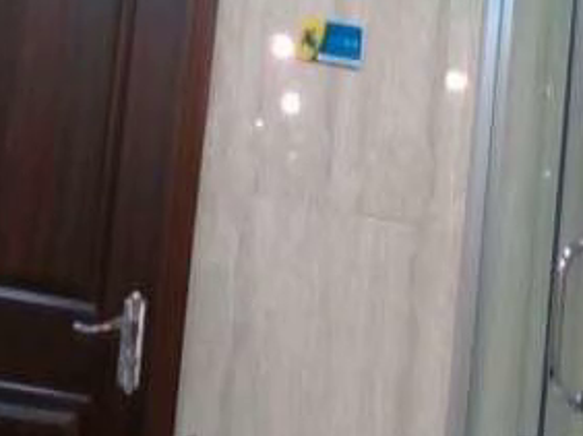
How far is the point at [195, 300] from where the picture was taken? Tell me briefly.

Depth: 1.25 metres.

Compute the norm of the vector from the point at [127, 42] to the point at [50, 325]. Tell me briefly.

About 0.45 metres apart.

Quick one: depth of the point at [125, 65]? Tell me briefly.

Maybe 1.38 metres.

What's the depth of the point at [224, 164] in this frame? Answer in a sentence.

It's 1.27 metres away.

